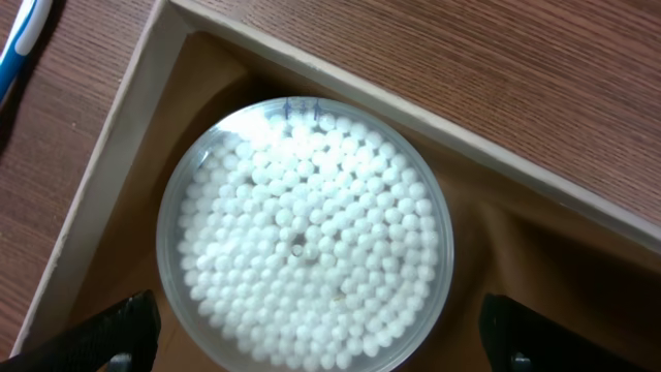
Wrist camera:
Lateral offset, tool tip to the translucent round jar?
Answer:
Left 0.6 centimeters.
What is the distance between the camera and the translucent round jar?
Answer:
9.0 centimeters.
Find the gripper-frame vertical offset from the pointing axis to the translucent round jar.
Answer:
Up 2.2 centimeters.
